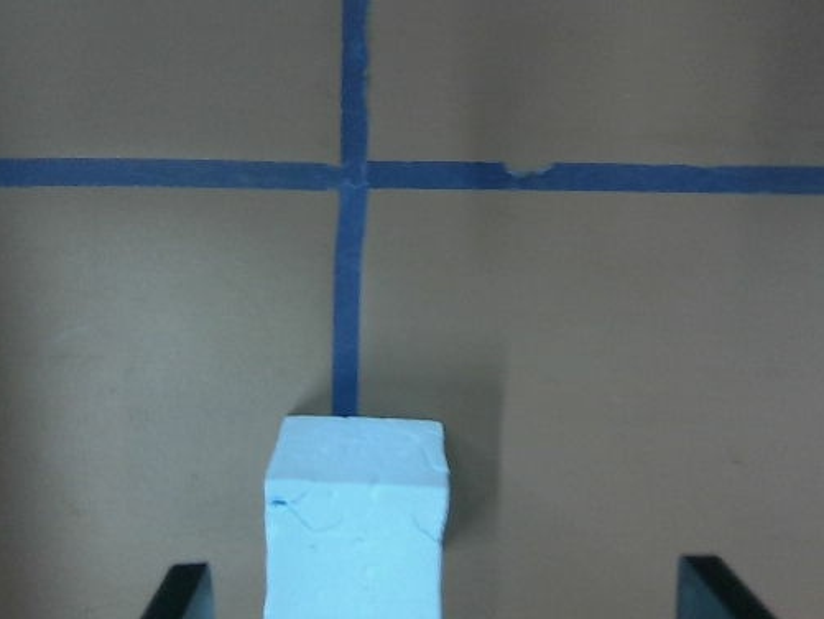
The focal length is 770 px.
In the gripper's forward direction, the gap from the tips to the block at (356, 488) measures 7.9 centimeters.
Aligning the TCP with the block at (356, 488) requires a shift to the left.
